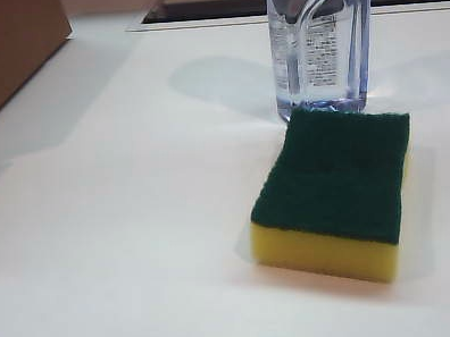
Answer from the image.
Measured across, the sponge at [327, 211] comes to 0.07 metres.
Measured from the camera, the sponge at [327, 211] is 0.25 metres away.
